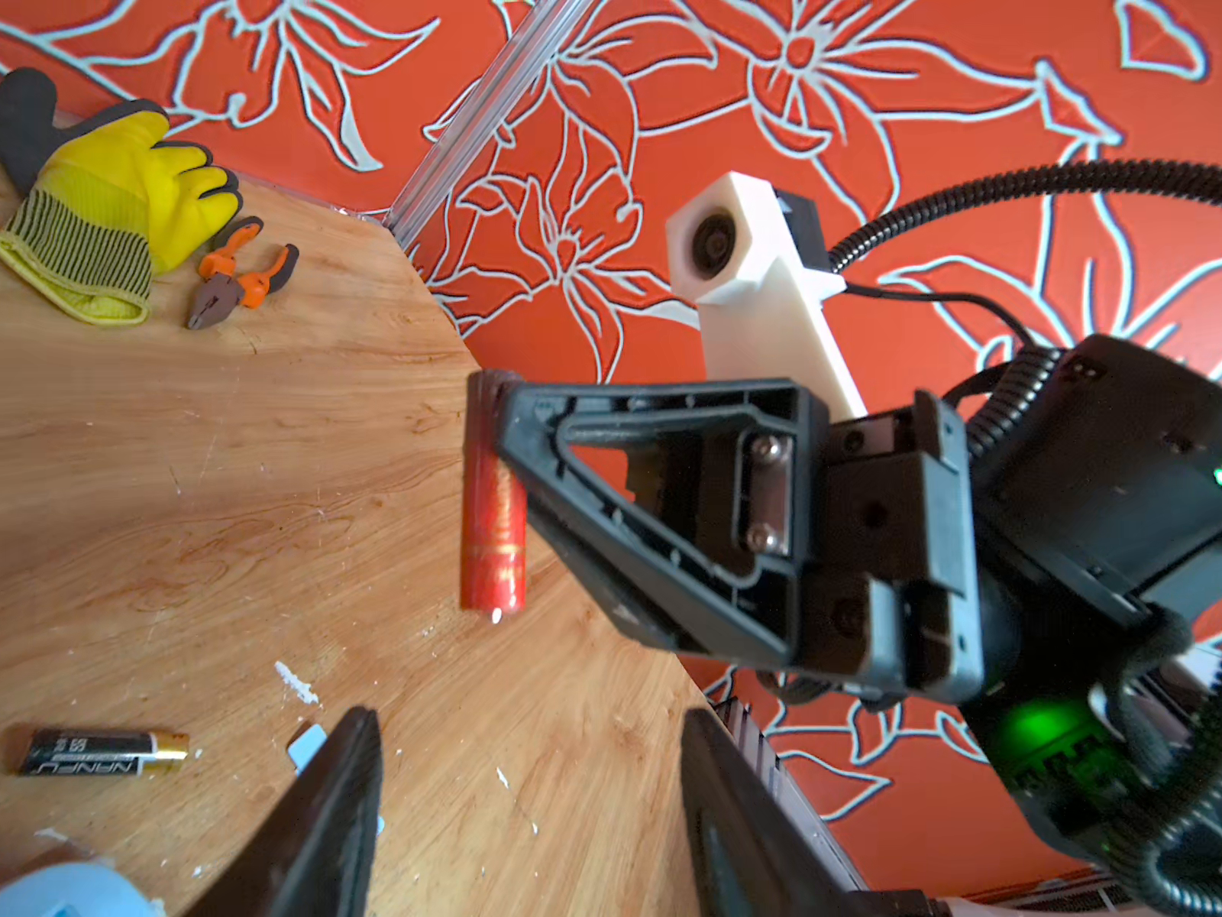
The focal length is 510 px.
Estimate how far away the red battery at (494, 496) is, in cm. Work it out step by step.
Physical span ≈ 1.4 cm
Endpoints: (464, 496), (526, 497)
Span in pixels = √((526 - 464)² + (497 - 496)²) = 62 px
Depth = focal length · physical span / span in pixels = 510 · 1.4 / 62 = 11.5 cm
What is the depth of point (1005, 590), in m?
0.14
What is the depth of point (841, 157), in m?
0.53
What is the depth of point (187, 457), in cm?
29.2
